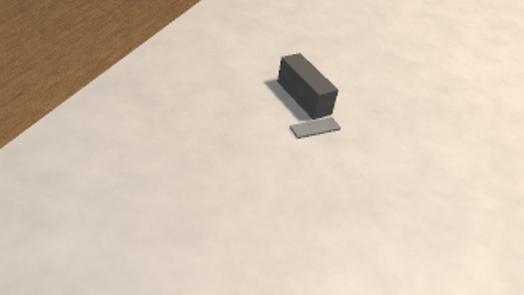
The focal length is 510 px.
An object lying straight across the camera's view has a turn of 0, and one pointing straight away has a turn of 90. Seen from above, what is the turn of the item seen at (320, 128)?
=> Around 24°.
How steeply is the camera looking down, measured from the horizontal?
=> Around 41°.
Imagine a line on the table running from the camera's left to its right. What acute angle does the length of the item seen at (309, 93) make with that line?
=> Around 60°.
